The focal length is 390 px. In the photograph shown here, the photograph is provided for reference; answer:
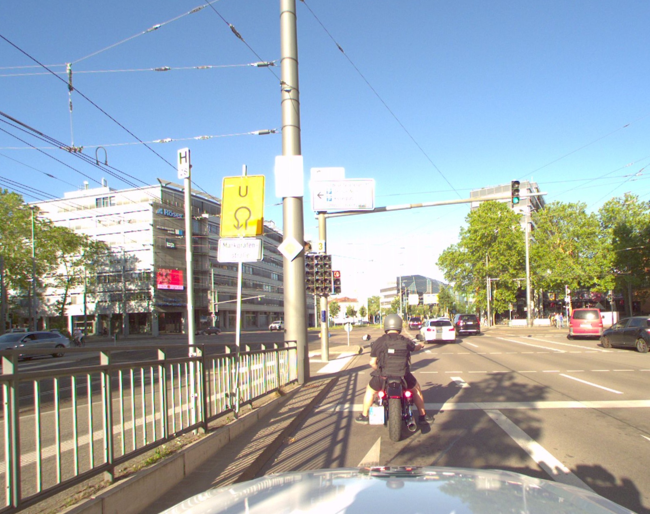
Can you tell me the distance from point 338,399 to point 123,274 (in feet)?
221

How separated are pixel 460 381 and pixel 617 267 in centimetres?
4738

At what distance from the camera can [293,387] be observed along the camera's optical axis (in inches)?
313

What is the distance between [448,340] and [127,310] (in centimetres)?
6398

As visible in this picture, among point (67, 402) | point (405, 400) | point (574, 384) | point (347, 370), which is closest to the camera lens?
point (67, 402)

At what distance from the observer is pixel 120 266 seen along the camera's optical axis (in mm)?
73032

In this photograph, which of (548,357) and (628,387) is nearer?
(628,387)

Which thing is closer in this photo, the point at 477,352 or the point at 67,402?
the point at 67,402

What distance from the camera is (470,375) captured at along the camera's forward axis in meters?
9.50

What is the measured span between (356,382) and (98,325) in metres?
76.2

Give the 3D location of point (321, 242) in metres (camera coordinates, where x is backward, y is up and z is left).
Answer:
(-14.61, 0.46, 0.04)

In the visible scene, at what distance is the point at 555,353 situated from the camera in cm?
1465

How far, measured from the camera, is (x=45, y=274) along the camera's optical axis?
56271mm

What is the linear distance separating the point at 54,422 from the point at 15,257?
62242mm

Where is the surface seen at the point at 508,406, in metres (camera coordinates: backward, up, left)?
(-5.99, -2.46, -3.10)

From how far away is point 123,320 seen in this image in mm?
65772

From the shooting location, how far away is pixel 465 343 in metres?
21.0

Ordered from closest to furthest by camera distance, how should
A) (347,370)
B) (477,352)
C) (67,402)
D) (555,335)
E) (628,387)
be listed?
(67,402) < (628,387) < (347,370) < (477,352) < (555,335)

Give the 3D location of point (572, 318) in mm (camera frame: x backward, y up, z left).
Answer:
(-21500, -3551, -14947)

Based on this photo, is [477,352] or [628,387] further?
[477,352]

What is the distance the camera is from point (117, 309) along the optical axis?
2838 inches

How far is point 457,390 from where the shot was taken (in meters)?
7.62

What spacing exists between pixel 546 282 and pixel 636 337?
49.0m
